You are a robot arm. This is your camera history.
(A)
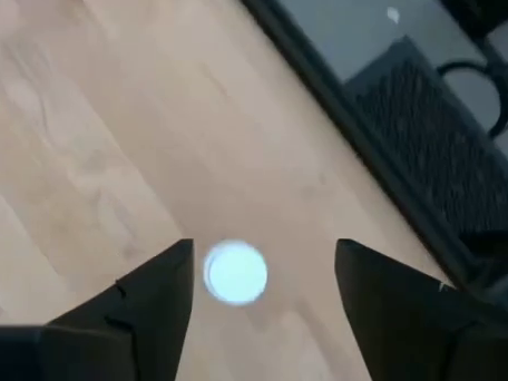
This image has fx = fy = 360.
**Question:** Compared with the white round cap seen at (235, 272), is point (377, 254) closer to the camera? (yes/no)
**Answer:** yes

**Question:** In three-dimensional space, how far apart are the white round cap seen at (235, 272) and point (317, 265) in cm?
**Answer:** 11.1 cm

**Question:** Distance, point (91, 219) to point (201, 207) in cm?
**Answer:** 8.5 cm

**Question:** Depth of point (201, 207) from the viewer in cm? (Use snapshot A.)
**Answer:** 28.7 cm

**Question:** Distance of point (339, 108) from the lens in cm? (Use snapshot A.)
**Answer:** 30.7 cm

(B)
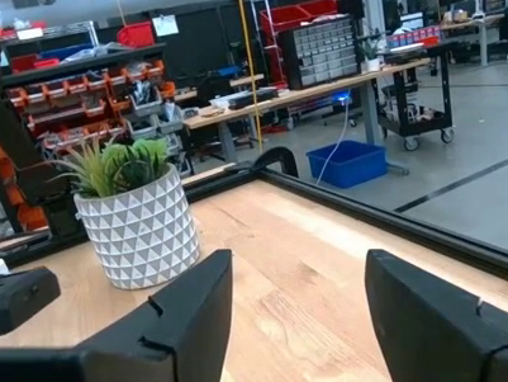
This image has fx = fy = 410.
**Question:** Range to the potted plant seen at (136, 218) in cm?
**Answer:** 47.1 cm

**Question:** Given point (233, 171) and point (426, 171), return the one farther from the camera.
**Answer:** point (426, 171)

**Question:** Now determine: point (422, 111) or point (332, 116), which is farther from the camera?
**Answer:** point (332, 116)

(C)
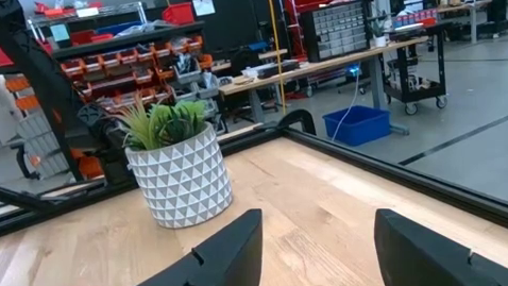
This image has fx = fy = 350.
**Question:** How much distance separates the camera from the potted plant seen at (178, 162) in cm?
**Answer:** 47.1 cm

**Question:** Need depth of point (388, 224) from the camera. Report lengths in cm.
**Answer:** 8.9 cm

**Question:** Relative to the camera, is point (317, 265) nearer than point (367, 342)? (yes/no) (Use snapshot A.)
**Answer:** no

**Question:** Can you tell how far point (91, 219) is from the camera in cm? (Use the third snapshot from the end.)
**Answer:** 26.8 cm

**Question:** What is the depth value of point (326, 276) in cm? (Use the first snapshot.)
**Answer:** 30.1 cm

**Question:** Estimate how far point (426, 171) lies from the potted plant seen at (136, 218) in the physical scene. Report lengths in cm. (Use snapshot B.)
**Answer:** 263.4 cm

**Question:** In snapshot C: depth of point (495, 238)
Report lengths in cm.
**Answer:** 31.4 cm

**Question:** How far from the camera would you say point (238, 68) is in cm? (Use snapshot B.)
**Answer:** 360.3 cm

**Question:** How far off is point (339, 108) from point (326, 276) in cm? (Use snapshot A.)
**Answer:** 14.0 cm

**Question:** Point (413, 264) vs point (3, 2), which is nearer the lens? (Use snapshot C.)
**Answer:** point (413, 264)

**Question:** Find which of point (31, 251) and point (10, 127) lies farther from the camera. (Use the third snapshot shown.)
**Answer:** point (10, 127)

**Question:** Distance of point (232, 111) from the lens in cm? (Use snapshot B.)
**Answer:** 239.4 cm

